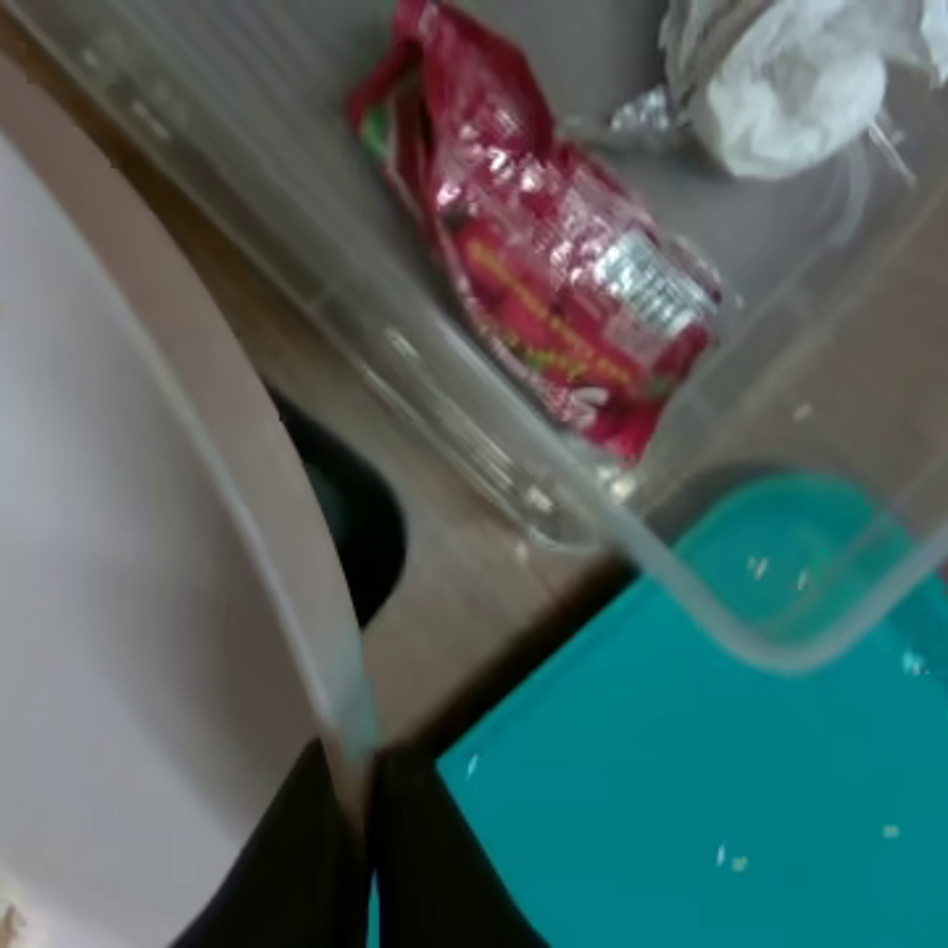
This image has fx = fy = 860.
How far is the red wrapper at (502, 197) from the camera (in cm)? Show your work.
Physical span ~ 12.1 cm
Opposite edges: (383, 60), (673, 394)
Span in the image = sqrt((673 - 383)**2 + (394 - 60)**2) = 442 px
Depth = focal length * physical span / span in the image = 860 * 12.1 / 442 = 23.5 cm
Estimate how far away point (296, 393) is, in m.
0.255
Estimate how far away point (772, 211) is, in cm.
27.1
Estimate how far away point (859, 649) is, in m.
0.295
